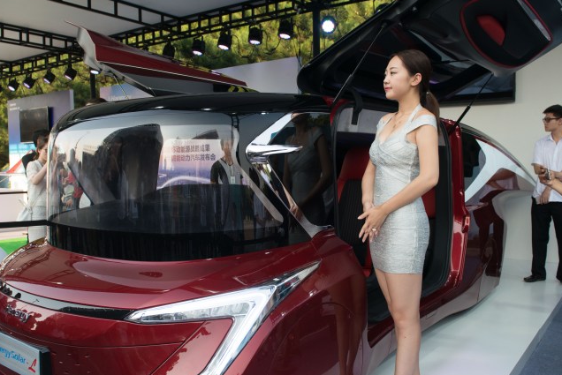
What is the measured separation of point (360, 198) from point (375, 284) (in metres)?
0.53

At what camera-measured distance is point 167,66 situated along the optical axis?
2.84 metres

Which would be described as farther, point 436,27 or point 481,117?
point 481,117

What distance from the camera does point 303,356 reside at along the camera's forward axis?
1.67m

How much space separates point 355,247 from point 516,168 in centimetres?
194

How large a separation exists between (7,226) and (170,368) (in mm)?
2652

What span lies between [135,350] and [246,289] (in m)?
0.38

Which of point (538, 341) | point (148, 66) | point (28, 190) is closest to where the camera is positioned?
point (148, 66)

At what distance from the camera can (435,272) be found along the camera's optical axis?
2.70 metres

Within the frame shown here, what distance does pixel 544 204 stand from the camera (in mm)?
4732

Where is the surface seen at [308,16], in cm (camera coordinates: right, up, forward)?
(87, 537, 1600)

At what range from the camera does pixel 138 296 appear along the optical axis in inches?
61.9

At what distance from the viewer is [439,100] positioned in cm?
316

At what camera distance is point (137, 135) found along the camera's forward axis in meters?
1.79

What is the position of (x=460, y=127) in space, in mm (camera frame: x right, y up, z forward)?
(1113, 371, 3146)

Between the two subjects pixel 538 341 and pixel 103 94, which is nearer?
pixel 538 341

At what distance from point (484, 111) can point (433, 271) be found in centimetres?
408

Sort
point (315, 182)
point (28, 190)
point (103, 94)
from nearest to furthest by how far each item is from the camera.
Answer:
1. point (315, 182)
2. point (28, 190)
3. point (103, 94)

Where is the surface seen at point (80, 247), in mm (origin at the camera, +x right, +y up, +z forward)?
(-774, -232, 1927)

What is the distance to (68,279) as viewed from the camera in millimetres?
1743

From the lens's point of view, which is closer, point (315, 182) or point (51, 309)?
point (51, 309)

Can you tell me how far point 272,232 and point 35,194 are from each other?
3.29 m

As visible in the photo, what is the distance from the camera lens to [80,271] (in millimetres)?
1780
